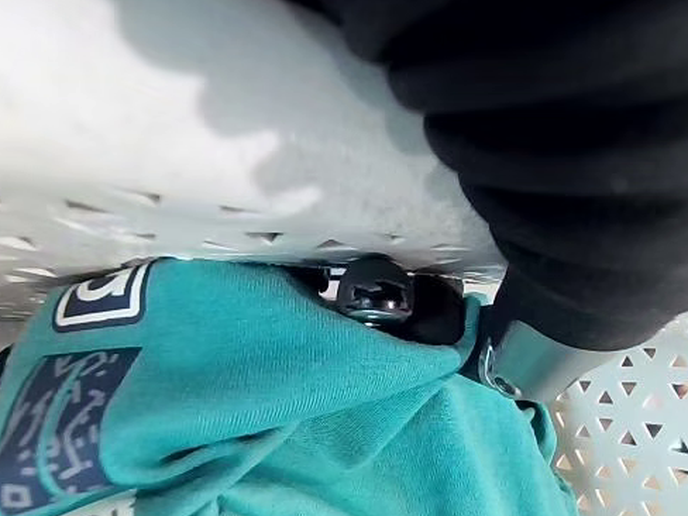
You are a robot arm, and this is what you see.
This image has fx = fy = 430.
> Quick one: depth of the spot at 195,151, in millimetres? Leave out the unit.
66
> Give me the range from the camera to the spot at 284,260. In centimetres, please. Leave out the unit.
9.5
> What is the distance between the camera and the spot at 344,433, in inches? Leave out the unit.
3.9
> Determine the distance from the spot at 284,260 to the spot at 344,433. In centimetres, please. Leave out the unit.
4.3
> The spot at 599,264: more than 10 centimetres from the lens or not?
No.
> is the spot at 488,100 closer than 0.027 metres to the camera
No.
